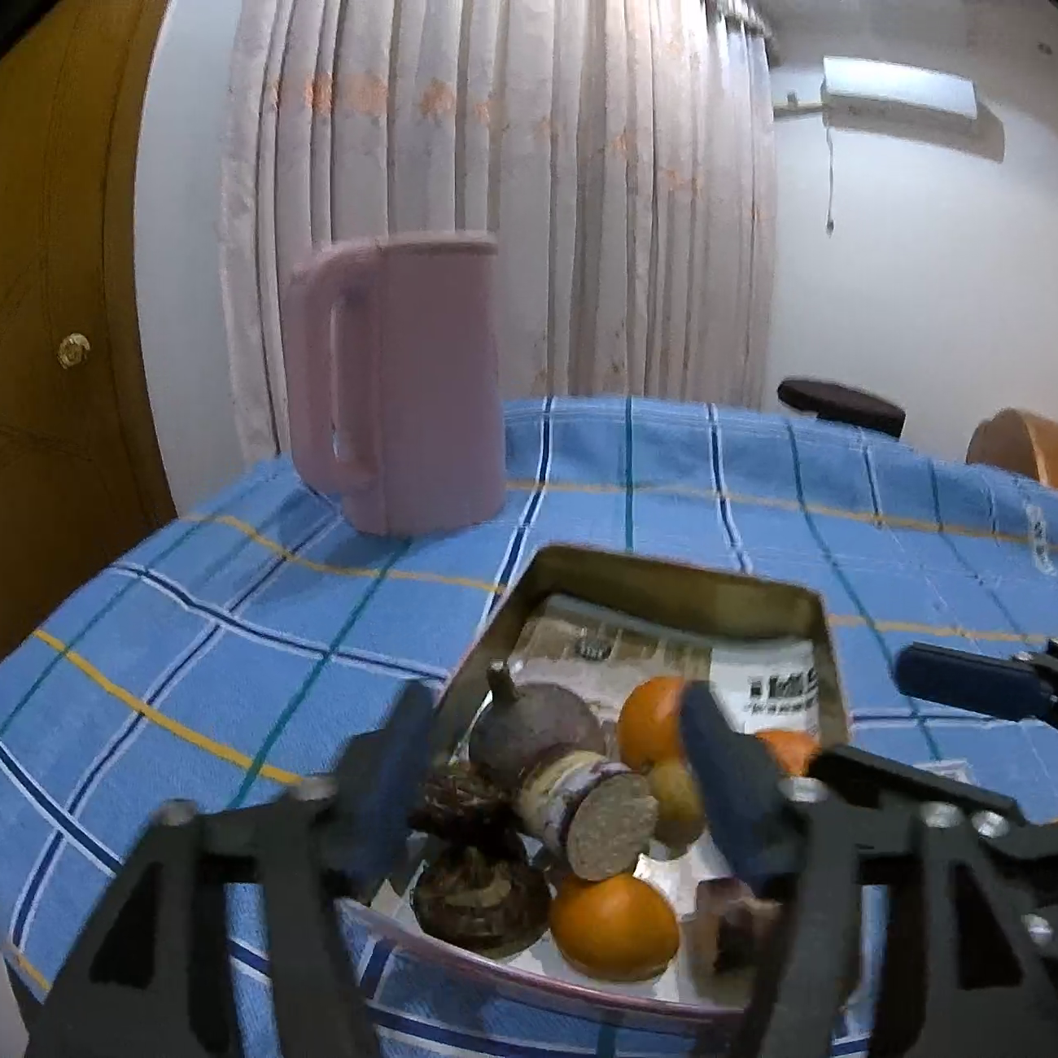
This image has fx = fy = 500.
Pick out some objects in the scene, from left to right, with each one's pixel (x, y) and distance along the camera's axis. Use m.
pink plastic pitcher: [391, 353], 0.293 m
cut taro root: [459, 804], 0.134 m
cut taro root: [469, 898], 0.120 m
cut taro root: [524, 727], 0.156 m
cut taro root: [590, 810], 0.120 m
orange fruit: [619, 927], 0.109 m
orange fruit: [648, 735], 0.179 m
yellow-green fruit: [681, 819], 0.155 m
metal baking tray: [696, 601], 0.253 m

